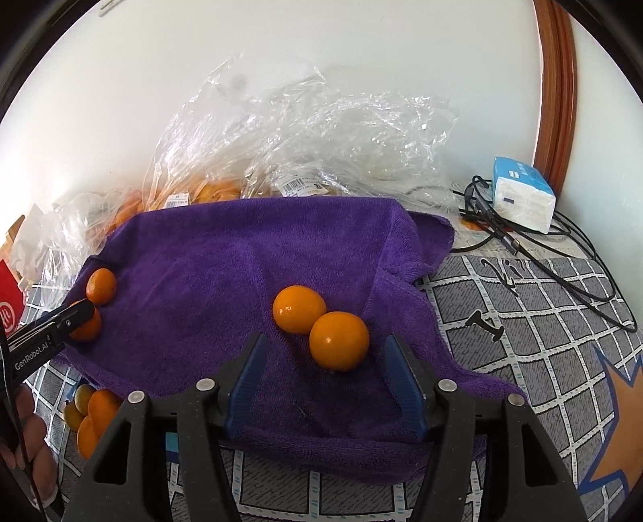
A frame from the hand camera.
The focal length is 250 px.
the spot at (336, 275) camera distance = 0.195 m
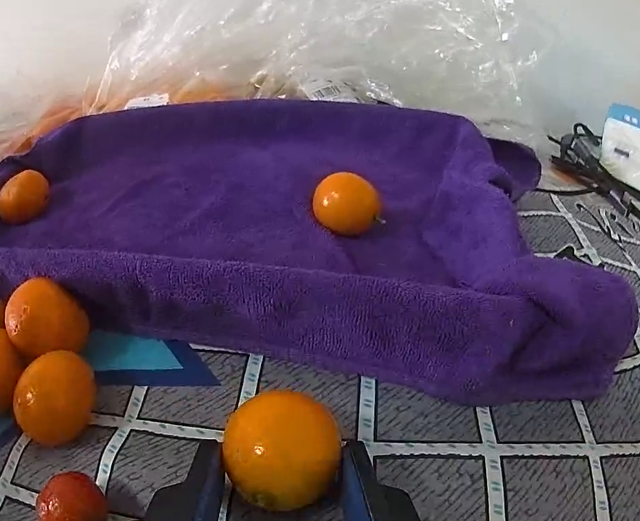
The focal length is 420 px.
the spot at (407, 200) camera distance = 0.242 m
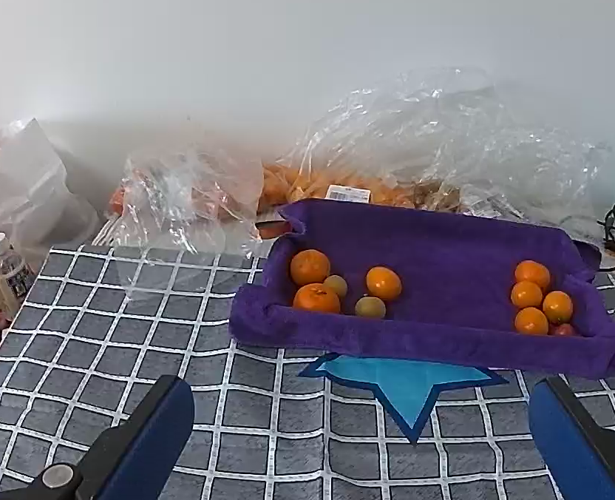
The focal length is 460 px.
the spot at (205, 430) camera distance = 0.317 m
